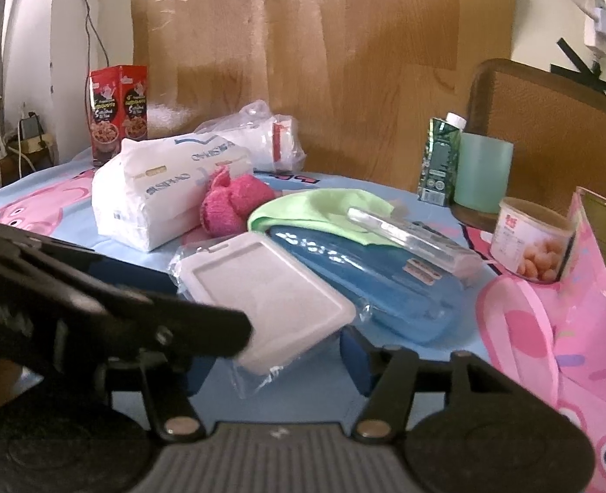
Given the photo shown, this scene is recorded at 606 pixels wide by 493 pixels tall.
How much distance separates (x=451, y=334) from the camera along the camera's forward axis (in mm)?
174

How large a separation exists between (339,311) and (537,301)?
173 mm

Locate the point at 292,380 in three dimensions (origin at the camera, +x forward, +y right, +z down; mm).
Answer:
(141, -4, 62)

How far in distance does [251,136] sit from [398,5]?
0.310 m

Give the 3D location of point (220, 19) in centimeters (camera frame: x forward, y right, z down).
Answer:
(48.5, -14.4, -42.6)

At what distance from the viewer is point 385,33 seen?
408 millimetres

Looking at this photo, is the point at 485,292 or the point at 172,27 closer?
the point at 485,292

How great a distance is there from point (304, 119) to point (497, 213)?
33.9cm

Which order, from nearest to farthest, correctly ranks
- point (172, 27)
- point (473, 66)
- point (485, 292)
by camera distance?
1. point (485, 292)
2. point (473, 66)
3. point (172, 27)

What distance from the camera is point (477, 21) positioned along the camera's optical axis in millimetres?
340

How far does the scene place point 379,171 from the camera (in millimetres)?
506

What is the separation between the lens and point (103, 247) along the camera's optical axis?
24.3 cm

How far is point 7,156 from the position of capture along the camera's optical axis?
491 mm

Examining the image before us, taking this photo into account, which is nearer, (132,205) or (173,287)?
(173,287)

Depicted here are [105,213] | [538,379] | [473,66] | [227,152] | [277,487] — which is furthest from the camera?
[473,66]

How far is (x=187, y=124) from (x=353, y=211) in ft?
1.670

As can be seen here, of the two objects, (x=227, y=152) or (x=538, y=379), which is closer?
(x=538, y=379)

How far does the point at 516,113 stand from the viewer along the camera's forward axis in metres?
0.371

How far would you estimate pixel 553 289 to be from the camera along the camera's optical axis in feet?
0.725

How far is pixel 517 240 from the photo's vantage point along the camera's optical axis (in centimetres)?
24.2

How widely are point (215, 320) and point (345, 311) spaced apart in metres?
0.068

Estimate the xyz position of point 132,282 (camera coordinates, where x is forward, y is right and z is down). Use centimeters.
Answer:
(17.5, -10.2, 2.1)

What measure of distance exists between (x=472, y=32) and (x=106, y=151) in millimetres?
636
